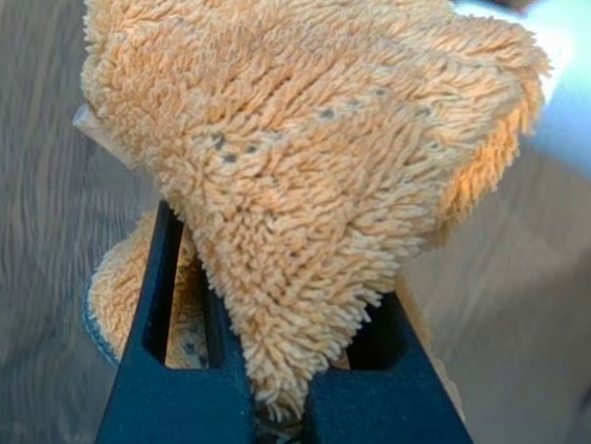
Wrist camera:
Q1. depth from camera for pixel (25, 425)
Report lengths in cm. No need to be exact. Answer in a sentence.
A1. From the viewpoint of this photo, pixel (25, 425) is 54 cm away.

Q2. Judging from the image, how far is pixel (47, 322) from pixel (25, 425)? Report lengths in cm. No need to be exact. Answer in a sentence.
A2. The vector from pixel (47, 322) to pixel (25, 425) has a length of 11 cm.

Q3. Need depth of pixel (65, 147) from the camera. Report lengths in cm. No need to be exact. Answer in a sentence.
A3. The camera is separated from pixel (65, 147) by 42 cm.

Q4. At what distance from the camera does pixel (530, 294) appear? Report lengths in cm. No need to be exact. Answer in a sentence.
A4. The camera is separated from pixel (530, 294) by 50 cm.

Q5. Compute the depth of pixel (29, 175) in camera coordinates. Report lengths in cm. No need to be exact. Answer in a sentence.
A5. In camera coordinates, pixel (29, 175) has a depth of 43 cm.

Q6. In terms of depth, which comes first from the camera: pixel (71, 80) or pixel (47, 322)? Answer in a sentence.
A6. Of pixel (71, 80) and pixel (47, 322), the shallower in depth is pixel (71, 80).

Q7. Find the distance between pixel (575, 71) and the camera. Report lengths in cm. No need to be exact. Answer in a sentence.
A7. The estimated depth of pixel (575, 71) from the camera is 28 cm.

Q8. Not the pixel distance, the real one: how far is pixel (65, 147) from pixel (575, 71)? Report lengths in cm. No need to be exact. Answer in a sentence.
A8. The actual distance between pixel (65, 147) and pixel (575, 71) is close to 30 cm.

